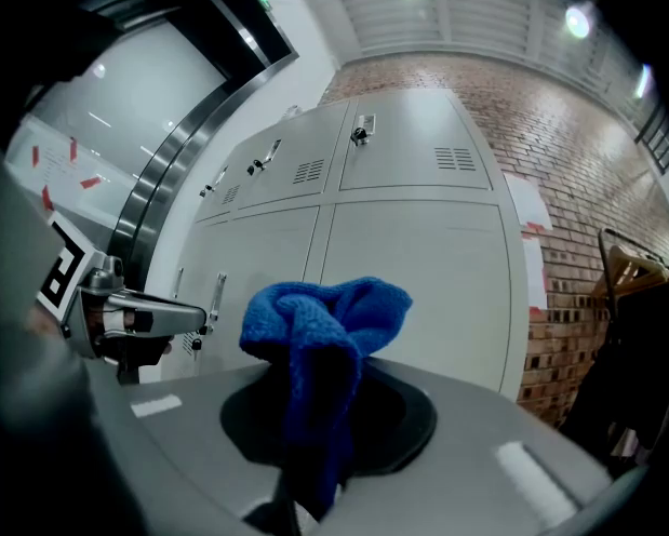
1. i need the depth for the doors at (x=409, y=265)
8.0 in.
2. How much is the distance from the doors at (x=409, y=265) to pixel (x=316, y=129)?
18.4 in.
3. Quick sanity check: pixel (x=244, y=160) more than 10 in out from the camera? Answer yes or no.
Yes.
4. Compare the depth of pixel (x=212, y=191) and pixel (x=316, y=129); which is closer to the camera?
Pixel (x=316, y=129).
